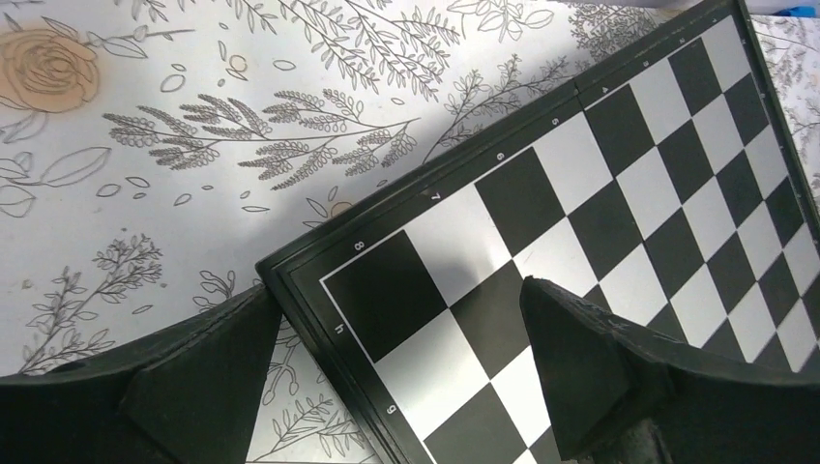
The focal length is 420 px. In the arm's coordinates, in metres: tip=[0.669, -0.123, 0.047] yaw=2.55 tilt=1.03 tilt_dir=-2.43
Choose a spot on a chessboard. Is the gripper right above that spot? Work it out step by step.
Chessboard: pixel (628, 195)
Where the gripper would land: (404, 288)
Error right in the picture ~ 0.116 m
Error up in the picture ~ 0.044 m
Picture right, in the arm's axes = (cos(yaw), sin(yaw)) = (cos(2.55), sin(2.55)) = (-0.830, 0.558)
Picture up, in the arm's axes = (-sin(yaw), cos(yaw)) = (-0.558, -0.830)
Move = error right * picture right + error up * picture up = 0.116 * (-0.830, 0.558) + 0.044 * (-0.558, -0.830) = (-0.121, 0.028) m
Target = tip + move = (0.669, -0.123) + (-0.121, 0.028) = (0.548, -0.095) m
Length of the move = sqrt((-0.121)**2 + 0.028**2) = 0.124 m
Lined up (within 0.02 m)? 0.124 >= 0.02, so no
